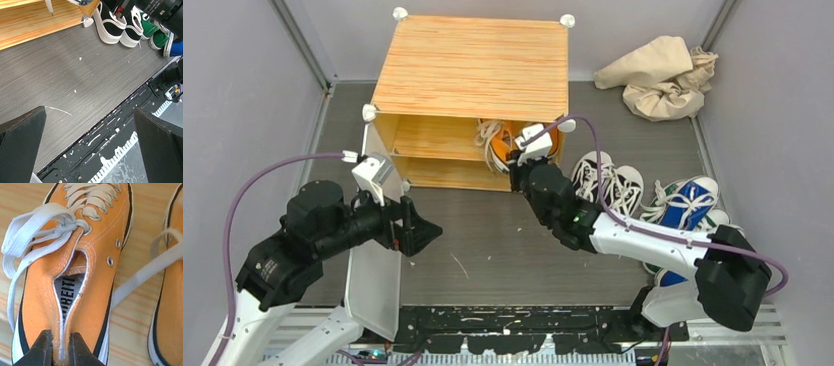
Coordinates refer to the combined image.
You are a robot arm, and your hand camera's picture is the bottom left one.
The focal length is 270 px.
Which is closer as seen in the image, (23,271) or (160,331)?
(23,271)

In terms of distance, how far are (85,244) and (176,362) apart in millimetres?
97

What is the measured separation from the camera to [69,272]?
164 millimetres

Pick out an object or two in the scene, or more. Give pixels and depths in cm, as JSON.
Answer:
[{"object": "orange sneaker", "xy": [78, 255], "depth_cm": 17.1}]

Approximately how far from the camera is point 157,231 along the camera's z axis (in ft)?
1.004

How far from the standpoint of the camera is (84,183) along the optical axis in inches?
8.39

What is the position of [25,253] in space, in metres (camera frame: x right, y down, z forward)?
(-0.041, -0.013, 0.165)

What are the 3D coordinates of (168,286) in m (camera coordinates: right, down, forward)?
(0.056, 0.009, 0.200)

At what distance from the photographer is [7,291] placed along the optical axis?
0.245m

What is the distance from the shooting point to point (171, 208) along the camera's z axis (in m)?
0.270

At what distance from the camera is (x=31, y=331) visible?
13.6 cm

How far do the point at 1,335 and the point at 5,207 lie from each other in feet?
0.573

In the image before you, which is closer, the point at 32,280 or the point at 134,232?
the point at 32,280

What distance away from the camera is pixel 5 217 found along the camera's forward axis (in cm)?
31.7

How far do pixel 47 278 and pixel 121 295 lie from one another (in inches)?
4.03

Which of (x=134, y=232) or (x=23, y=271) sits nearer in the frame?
(x=23, y=271)

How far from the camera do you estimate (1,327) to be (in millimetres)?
370

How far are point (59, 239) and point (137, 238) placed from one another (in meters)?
0.149
